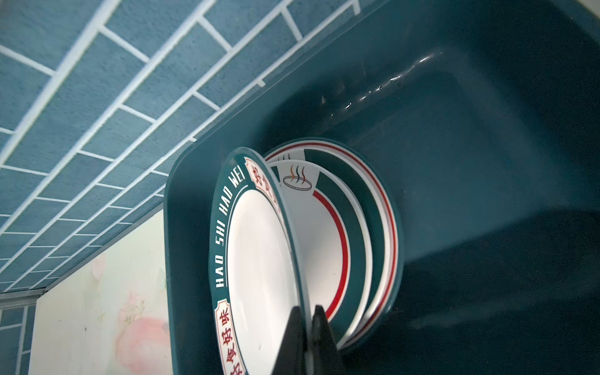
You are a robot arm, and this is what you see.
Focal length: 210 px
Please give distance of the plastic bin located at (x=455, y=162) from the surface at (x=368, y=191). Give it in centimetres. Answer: 8.0 cm
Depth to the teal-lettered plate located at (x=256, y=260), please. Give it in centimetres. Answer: 17.7 cm
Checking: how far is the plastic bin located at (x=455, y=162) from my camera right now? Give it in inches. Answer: 7.3 in
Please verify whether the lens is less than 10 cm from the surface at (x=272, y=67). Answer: No
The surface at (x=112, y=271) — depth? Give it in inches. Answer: 16.1 in
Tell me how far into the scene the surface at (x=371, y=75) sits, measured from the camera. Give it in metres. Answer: 0.208 m
